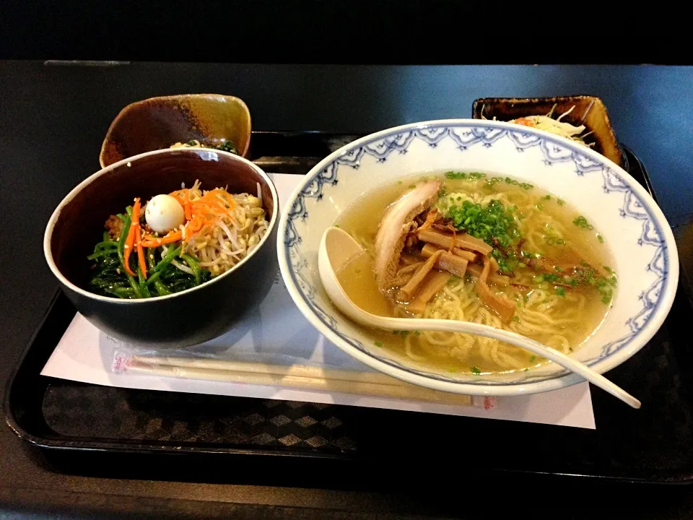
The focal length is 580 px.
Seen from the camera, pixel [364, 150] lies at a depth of 14.7 inches.
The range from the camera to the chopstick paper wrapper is 12.5 inches.
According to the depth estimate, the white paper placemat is 13.0 inches from the camera.
